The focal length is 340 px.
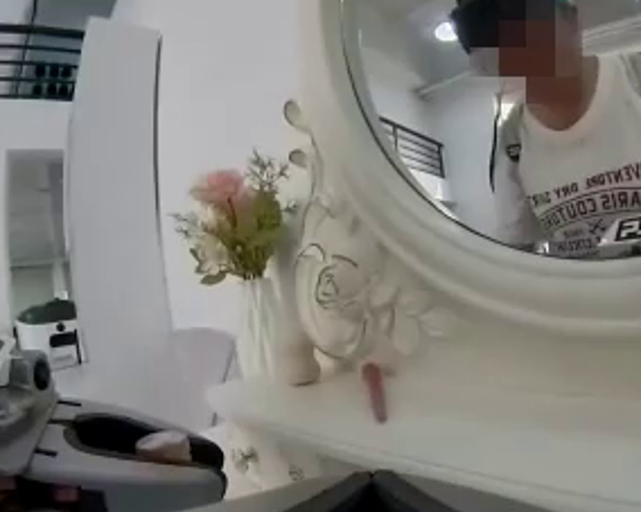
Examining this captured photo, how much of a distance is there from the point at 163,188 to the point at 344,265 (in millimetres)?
860

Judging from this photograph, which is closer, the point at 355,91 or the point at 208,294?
the point at 355,91

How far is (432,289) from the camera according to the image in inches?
10.99

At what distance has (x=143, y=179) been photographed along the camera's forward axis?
40.90 inches

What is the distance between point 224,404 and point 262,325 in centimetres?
14.0

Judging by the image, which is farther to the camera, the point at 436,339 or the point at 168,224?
the point at 168,224

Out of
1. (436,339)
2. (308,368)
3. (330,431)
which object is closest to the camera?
(330,431)

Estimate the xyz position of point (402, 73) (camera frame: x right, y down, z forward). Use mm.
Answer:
(80, -191, 330)

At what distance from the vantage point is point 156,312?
1.011 metres

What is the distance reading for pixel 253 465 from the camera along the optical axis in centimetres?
29.7

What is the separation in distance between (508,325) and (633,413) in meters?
0.106

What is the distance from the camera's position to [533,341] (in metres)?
0.209

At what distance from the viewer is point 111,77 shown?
3.274 feet

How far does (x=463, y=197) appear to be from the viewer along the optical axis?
0.921ft

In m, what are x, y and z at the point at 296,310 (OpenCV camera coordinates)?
(-0.031, 0.068, 0.429)

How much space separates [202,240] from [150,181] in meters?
0.760

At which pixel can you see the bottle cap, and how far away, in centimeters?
(161,447), 16.9 centimeters

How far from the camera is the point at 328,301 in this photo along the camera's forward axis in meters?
0.357
